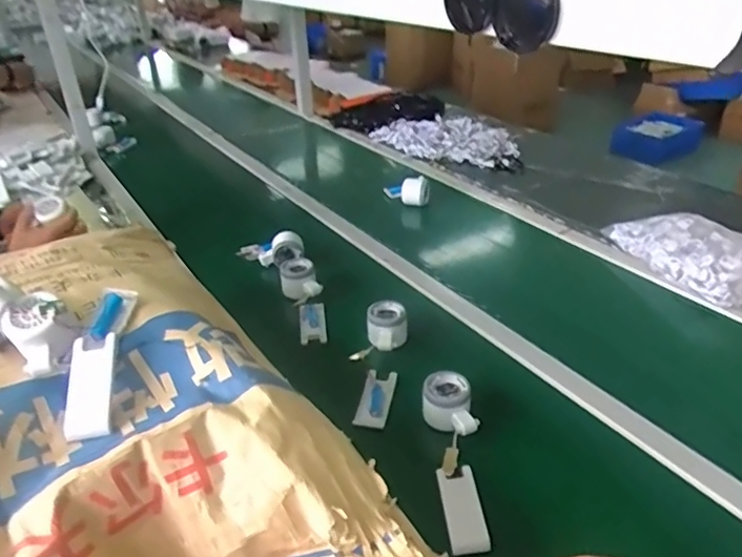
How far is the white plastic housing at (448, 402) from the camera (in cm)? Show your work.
Opposite edges: (446, 370), (446, 432)
Real size ≈ 7.7 cm
Size in pixels = 432 - 370 = 62 px
Focal length ≈ 590 px
Depth = focal length · real size / size in pixels = 590 · 7.7 / 62 = 73.3 cm
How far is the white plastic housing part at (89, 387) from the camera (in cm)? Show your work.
Opposite edges: (88, 336), (81, 441)
Real size ≈ 9.8 cm
Size in pixels = √((88 - 81)² + (441 - 336)²) = 105 px
Depth = focal length · real size / size in pixels = 590 · 9.8 / 105 = 55.1 cm
